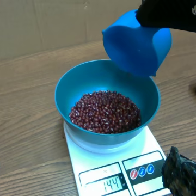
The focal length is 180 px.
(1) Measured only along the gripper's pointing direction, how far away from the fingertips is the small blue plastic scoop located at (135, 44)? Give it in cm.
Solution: About 15.8 cm
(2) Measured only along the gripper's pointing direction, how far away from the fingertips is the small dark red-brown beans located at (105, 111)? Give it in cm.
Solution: About 20.2 cm
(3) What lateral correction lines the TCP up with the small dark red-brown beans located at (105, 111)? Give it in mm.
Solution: 39 mm to the right
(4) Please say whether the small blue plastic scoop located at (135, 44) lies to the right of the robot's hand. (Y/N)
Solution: Y
